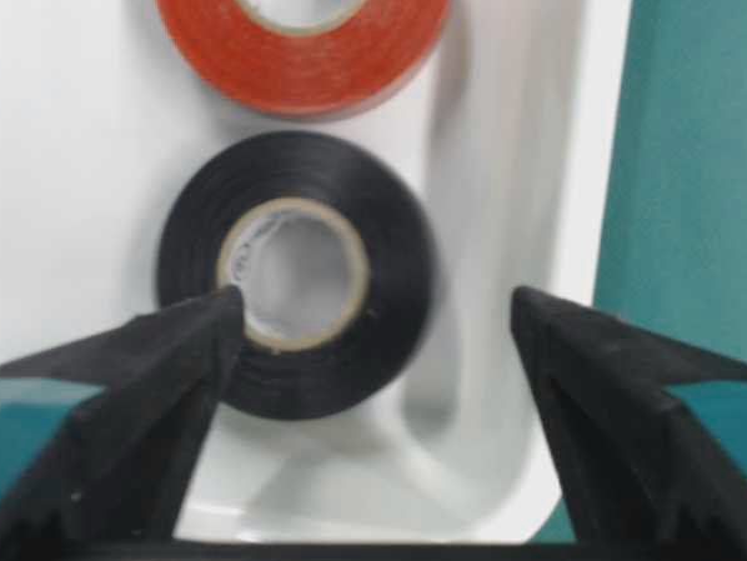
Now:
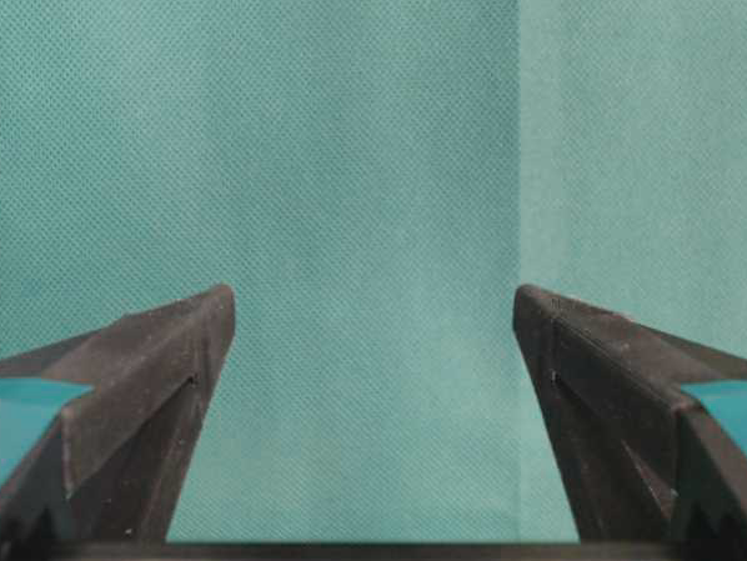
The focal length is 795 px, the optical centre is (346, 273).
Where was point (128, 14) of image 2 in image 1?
out of view
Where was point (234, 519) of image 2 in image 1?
out of view
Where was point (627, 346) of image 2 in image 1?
on the gripper
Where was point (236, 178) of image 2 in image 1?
out of view
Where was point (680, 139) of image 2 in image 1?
out of view
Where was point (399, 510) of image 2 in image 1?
out of view
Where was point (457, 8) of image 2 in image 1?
out of view
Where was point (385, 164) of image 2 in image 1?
out of view
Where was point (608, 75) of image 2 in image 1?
out of view
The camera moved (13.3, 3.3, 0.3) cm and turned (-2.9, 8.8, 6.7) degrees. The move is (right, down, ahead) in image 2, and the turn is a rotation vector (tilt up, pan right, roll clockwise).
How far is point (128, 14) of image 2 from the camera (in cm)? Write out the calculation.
Same point in image 1: out of view, so can't triangulate
Depth by eye ≈ 20.9 cm
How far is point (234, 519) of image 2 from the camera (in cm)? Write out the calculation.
Same point in image 1: out of view, so can't triangulate
Depth by eye ≈ 22.6 cm
